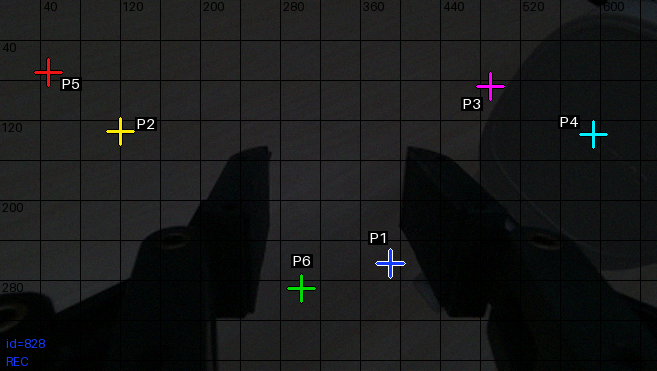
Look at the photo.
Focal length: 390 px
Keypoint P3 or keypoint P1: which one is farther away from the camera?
Keypoint P3
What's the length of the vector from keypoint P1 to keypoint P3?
224 mm
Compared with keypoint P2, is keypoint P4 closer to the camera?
Yes
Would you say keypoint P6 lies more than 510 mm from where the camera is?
No
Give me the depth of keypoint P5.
290 mm
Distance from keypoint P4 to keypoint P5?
352 mm
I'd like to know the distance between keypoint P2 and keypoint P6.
171 mm
